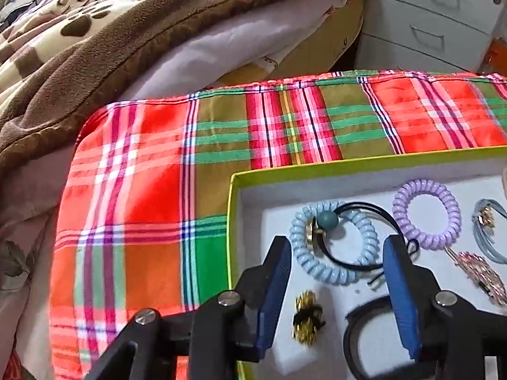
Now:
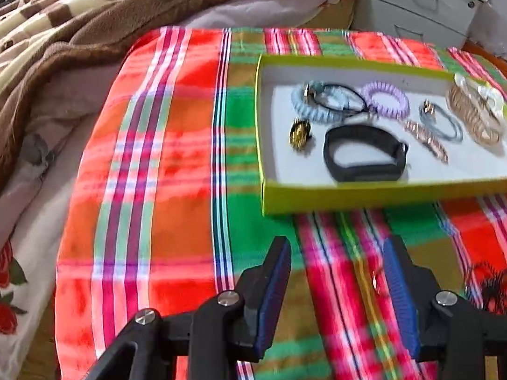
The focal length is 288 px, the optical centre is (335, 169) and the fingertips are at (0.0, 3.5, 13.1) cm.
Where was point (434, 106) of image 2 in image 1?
[492, 205]
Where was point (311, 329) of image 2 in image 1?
out of view
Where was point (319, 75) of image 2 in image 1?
[331, 188]
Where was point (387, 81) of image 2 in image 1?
[428, 177]
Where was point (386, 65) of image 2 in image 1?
[428, 149]
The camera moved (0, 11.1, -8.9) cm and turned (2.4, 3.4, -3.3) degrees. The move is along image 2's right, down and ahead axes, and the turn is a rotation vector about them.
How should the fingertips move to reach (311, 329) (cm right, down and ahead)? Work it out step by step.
Match in image 1: out of view, so can't triangulate
Depth ~ 14.2 cm
Right of the camera ~ -1.3 cm
Down from the camera ~ 9.0 cm
Offset = (right, down, depth) - fingertips = (-1.3, 9.0, 14.2) - (0.0, 3.5, 13.1) = (-1.3, 5.5, 1.1) cm
If I closed now, would that point be between the fingertips? no
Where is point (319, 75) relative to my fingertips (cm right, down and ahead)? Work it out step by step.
Match in image 1: (331, 188)
Lens distortion: small
With the camera's turn undone = (331, 188) rotated by (-2.4, -3.4, 3.3) degrees = (312, 199)
Disparity in y = 199 - 75 = 124 px
Pixels from centre = 199 - 169 = 30 px
Depth = (focal length * move down - pixels from centre * move ahead) / disparity = (288 * 11.1 - 30 * (-8.9)) / 124 = (3196.8 - (-267)) / 124 = 3463.8 / 124 = 27.9 cm
Right of the camera ~ -1.6 cm
Down from the camera ~ -9.4 cm
Offset = (right, down, depth) - fingertips = (-1.6, -9.4, 27.9) - (0.0, 3.5, 13.1) = (-1.6, -12.9, 14.8) cm
If I closed now, would that point be between the fingertips? no
